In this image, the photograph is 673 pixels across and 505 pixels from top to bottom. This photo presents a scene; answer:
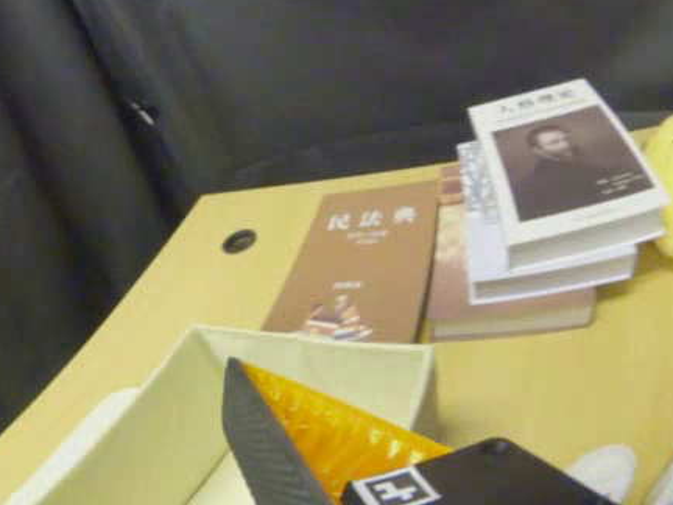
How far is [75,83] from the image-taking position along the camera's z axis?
80.0cm

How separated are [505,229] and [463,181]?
6.15 inches

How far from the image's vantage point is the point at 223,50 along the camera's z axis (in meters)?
0.864

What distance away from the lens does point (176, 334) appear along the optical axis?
665 millimetres

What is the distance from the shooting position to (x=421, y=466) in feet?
0.309

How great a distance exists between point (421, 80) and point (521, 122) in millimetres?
295

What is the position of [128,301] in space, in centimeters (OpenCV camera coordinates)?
(-32.3, 9.5, 76.2)

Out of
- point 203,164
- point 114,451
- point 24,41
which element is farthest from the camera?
point 203,164

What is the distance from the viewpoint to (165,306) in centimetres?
71.9

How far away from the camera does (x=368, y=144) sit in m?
0.925

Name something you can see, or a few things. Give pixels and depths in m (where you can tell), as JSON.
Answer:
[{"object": "wooden table", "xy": [647, 359]}, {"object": "brown book", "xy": [359, 265], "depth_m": 0.588}]

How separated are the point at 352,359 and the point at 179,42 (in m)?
0.815

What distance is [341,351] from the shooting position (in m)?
0.339

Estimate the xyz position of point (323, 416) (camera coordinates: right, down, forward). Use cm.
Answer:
(0.0, 4.6, 12.4)

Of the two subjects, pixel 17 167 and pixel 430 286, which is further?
pixel 17 167

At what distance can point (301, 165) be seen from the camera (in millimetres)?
990

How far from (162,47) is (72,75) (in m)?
0.190

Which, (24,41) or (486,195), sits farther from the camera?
(24,41)
